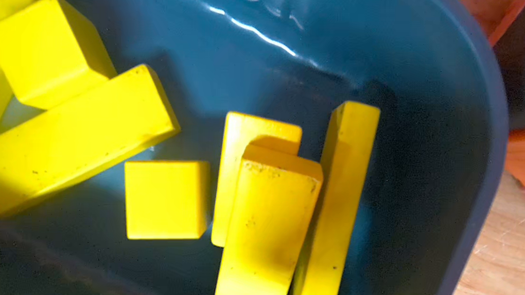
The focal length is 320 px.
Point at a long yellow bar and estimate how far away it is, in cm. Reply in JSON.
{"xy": [277, 185], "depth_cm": 11.5}
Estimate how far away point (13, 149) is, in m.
0.135
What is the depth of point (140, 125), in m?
0.136
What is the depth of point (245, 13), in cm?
14.8
